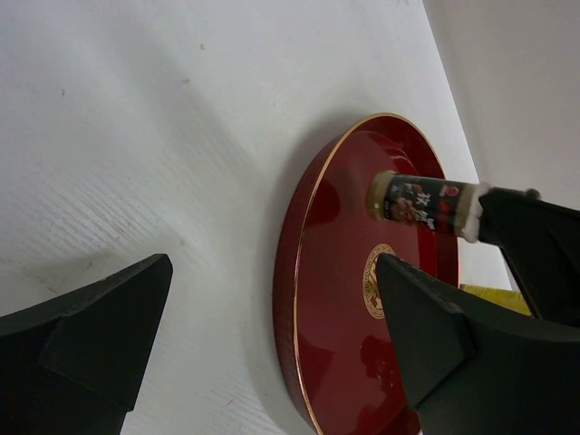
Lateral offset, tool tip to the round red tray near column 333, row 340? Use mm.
44 to the right
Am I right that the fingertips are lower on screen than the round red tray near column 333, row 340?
no
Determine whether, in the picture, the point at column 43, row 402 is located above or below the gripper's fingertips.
below
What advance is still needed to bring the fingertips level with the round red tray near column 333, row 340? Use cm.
2
